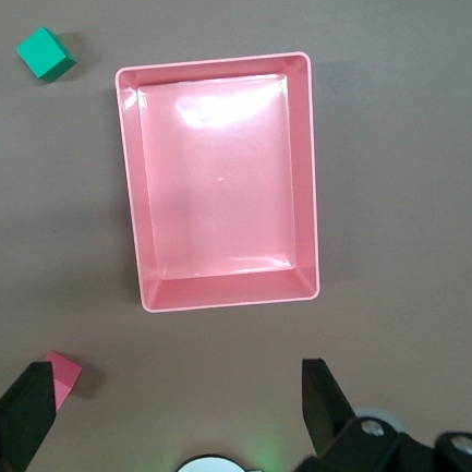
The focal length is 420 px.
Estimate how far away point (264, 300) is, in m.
0.57
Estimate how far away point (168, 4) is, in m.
0.59
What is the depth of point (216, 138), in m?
0.62
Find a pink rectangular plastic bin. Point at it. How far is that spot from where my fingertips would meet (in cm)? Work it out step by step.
Where the fingertips would meet: pixel (178, 365), depth ≈ 16.4 cm
Pink rectangular plastic bin: pixel (217, 133), depth ≈ 62.3 cm
Forward = object depth − fingertip depth = 62.3 − 16.4 = 45.9 cm
Right of the fingertips ≈ 2.7 cm
Down from the fingertips ≈ -17.6 cm
Straight-line distance = √(forward² + right² + down²) = √(45.9² + 2.7² + (-17.6)²) = 49.2 cm
